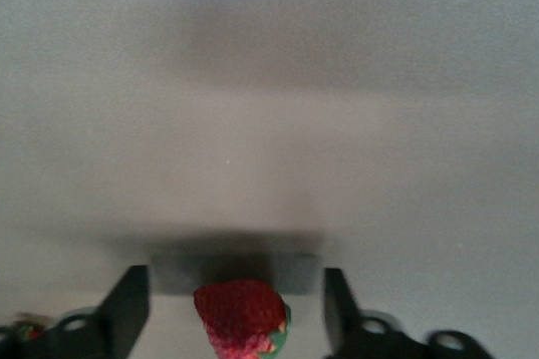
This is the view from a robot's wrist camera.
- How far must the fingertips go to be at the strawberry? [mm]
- ~22 millimeters
